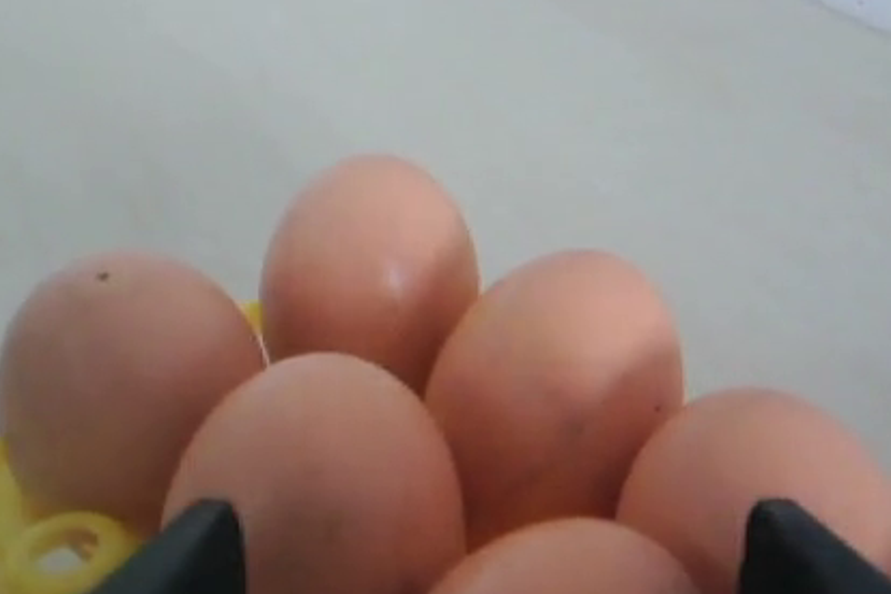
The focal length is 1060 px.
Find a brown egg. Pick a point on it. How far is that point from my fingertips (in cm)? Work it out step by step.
Where the fingertips would meet: at (499, 571), depth ≈ 12.0 cm
Brown egg: at (123, 349), depth ≈ 16.3 cm
Ahead = object depth - fingertip depth = 16.3 - 12.0 = 4.3 cm
Right of the fingertips ≈ -5.8 cm
Down from the fingertips ≈ -2.3 cm
Straight-line distance = √(ahead² + right² + down²) = √(4.3² + (-5.8)² + (-2.3)²) = 7.6 cm
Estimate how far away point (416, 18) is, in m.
0.450
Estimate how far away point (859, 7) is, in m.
0.451
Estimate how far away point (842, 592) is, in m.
0.094
